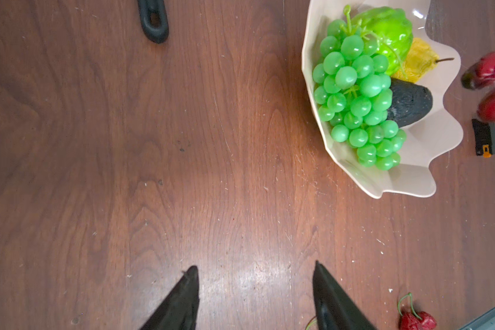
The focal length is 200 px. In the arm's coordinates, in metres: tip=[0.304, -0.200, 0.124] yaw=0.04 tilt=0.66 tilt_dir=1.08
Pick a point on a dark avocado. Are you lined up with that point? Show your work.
Dark avocado: pixel (412, 98)
Spot straight below the gripper: (214, 226)
Error right in the picture ≈ 0.217 m
Error up in the picture ≈ 0.130 m
Picture right, in the arm's axes = (cos(yaw), sin(yaw)) = (cos(0.04), sin(0.04)) = (0.999, 0.040)
Picture up, in the arm's axes = (-sin(yaw), cos(yaw)) = (-0.040, 0.999)
Move = error right × picture right + error up × picture up = 0.217 × (0.999, 0.040) + 0.130 × (-0.040, 0.999) = (0.212, 0.139) m
Target = tip + move = (0.304, -0.200) + (0.212, 0.139) = (0.516, -0.061) m
Distance to move = √(0.212² + 0.139²) = 0.254 m
Lined up (within 0.02 m)? 0.254 ≥ 0.02, so no
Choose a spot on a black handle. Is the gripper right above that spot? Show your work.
Black handle: pixel (154, 19)
Spot straight below the gripper: (214, 226)
Error right in the picture ≈ -0.059 m
Error up in the picture ≈ 0.181 m
Picture right, in the arm's axes = (cos(yaw), sin(yaw)) = (cos(0.04), sin(0.04)) = (0.999, 0.040)
Picture up, in the arm's axes = (-sin(yaw), cos(yaw)) = (-0.040, 0.999)
Move = error right × picture right + error up × picture up = -0.059 × (0.999, 0.040) + 0.181 × (-0.040, 0.999) = (-0.066, 0.178) m
Target = tip + move = (0.304, -0.200) + (-0.066, 0.178) = (0.238, -0.022) m
Distance to move = √((-0.066)² + 0.178²) = 0.190 m
Lined up (within 0.02 m)? 0.190 ≥ 0.02, so no
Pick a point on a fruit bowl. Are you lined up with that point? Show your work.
Fruit bowl: pixel (435, 133)
Spot straight below the gripper: (214, 226)
Error right in the picture ≈ 0.285 m
Error up in the picture ≈ 0.100 m
Picture right, in the arm's axes = (cos(yaw), sin(yaw)) = (cos(0.04), sin(0.04)) = (0.999, 0.040)
Picture up, in the arm's axes = (-sin(yaw), cos(yaw)) = (-0.040, 0.999)
Move = error right × picture right + error up × picture up = 0.285 × (0.999, 0.040) + 0.100 × (-0.040, 0.999) = (0.281, 0.111) m
Target = tip + move = (0.304, -0.200) + (0.281, 0.111) = (0.585, -0.089) m
Distance to move = √(0.281² + 0.111²) = 0.302 m
Lined up (within 0.02 m)? 0.302 ≥ 0.02, so no
